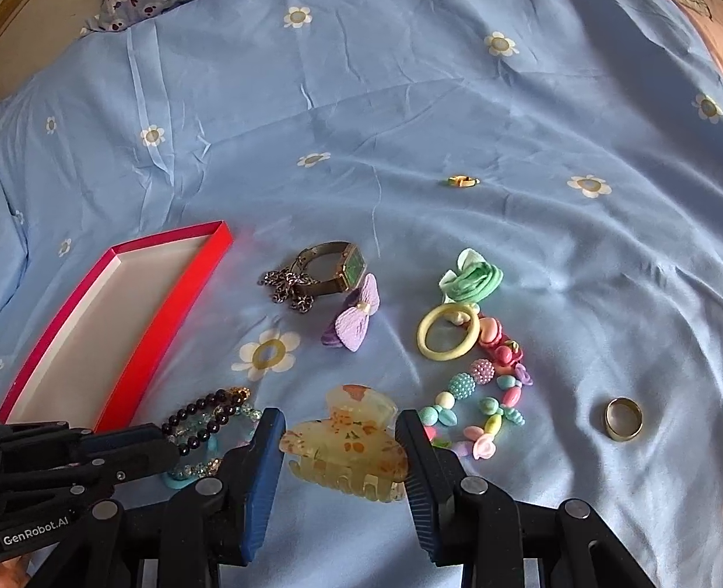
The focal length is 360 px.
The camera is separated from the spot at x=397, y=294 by 0.248 m.
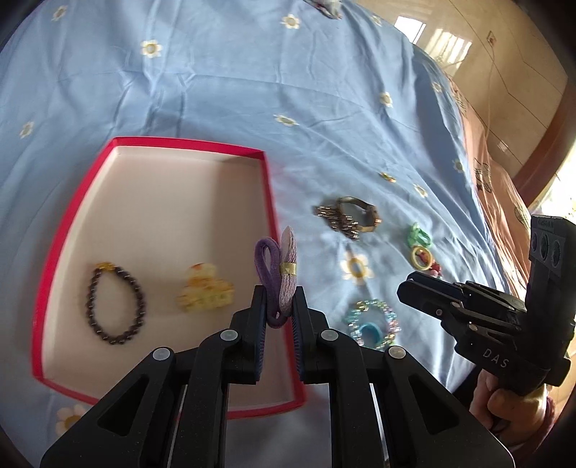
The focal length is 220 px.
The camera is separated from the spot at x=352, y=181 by 0.322 m.
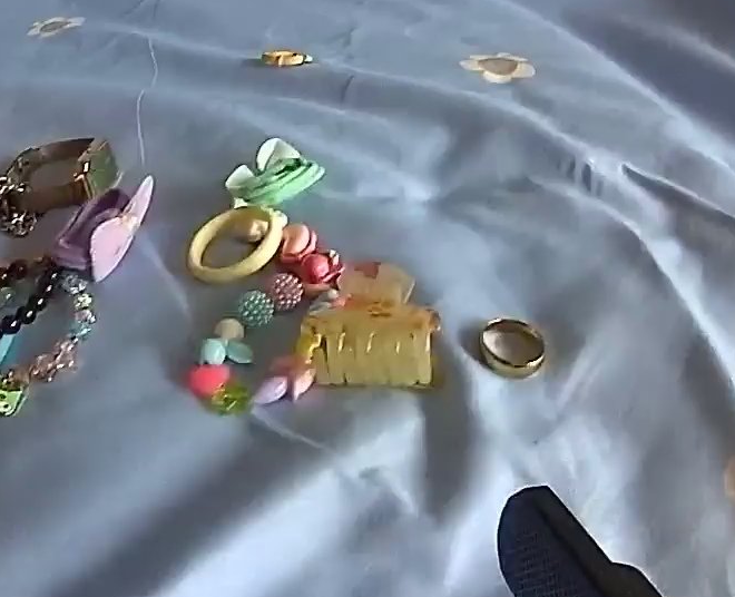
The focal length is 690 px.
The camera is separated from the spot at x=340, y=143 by 0.319 m.
